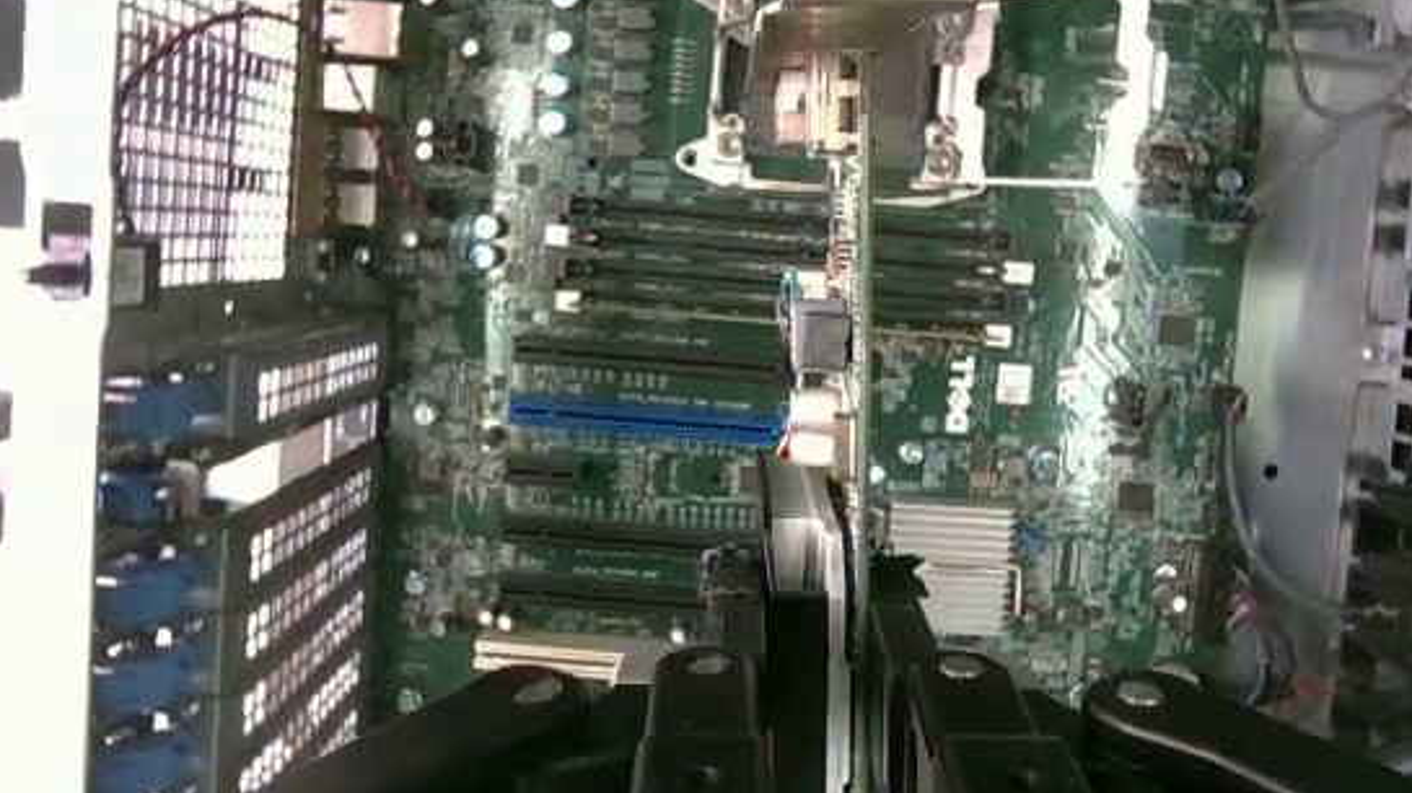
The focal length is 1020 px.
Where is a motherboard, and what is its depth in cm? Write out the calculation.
Location: (599, 234)
Opposite edges: (364, 242), (1239, 283)
Size in the image = sqrt((1239 - 364)^2 + (283 - 242)^2) = 876 px
Physical size: about 29.4 cm
Distance = focal length * physical size / size in the image = 1020 * 29.4 / 876 = 34.2 cm
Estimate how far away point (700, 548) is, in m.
0.34
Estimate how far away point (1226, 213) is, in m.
0.34
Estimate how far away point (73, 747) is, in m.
0.20
